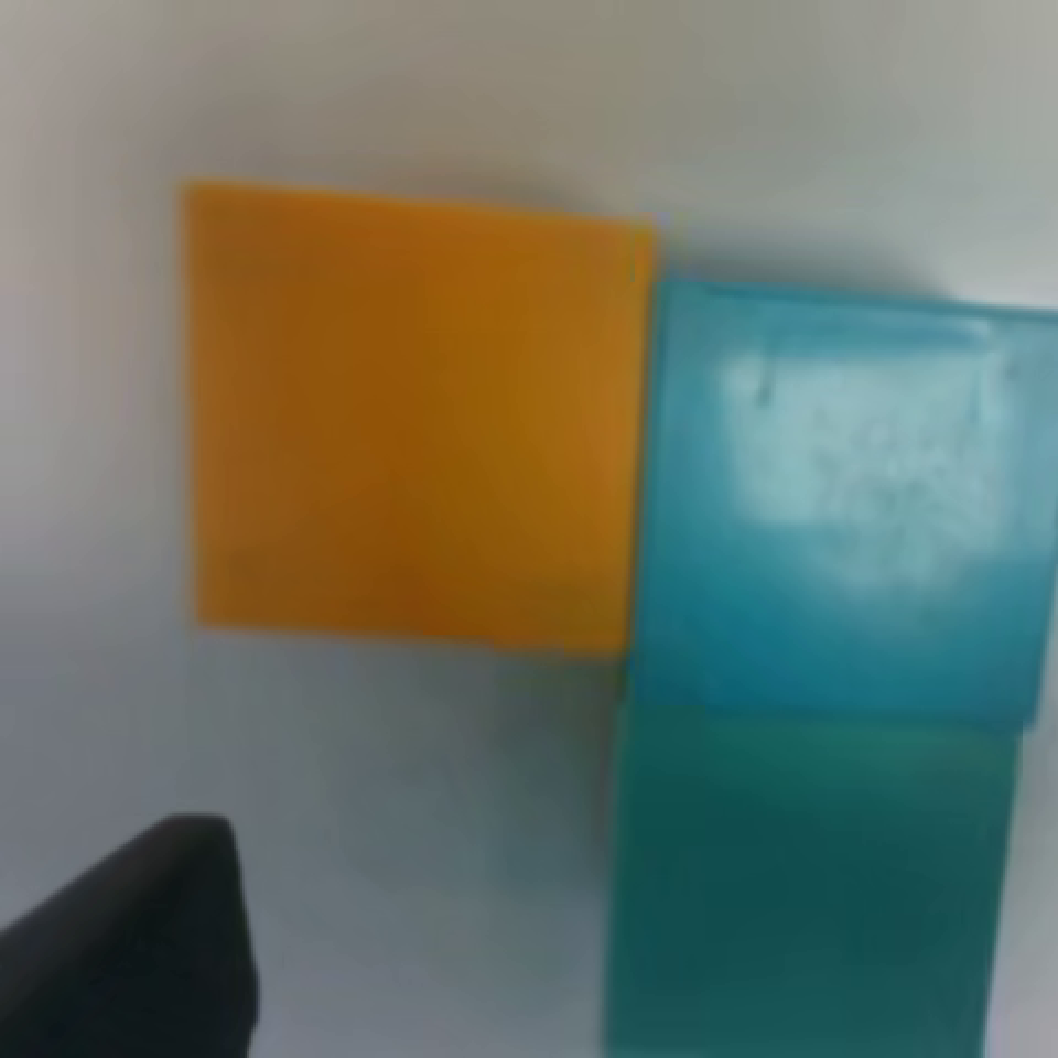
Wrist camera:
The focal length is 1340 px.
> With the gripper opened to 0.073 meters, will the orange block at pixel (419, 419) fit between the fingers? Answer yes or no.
Yes.
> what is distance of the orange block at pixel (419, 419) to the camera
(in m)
About 0.118 meters.
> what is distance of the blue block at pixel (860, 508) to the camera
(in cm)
About 12.3 centimeters.
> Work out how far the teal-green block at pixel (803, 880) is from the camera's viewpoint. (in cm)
About 13.2 centimeters.
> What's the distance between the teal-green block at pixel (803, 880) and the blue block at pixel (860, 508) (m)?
About 0.038 meters.
